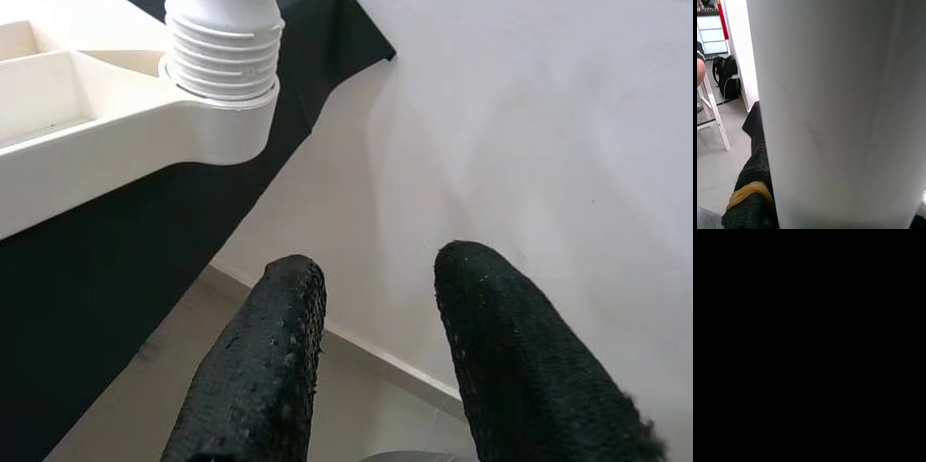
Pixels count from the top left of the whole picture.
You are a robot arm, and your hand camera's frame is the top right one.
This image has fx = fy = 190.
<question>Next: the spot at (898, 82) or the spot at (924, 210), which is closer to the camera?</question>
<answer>The spot at (898, 82).</answer>
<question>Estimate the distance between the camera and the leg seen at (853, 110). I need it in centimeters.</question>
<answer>4.8 centimeters.</answer>
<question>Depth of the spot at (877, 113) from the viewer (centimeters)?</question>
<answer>4.8 centimeters.</answer>
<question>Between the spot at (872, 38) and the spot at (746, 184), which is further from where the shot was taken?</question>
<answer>The spot at (746, 184).</answer>
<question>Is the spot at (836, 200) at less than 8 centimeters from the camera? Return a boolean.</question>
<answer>True</answer>
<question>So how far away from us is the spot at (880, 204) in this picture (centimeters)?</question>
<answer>6.2 centimeters.</answer>
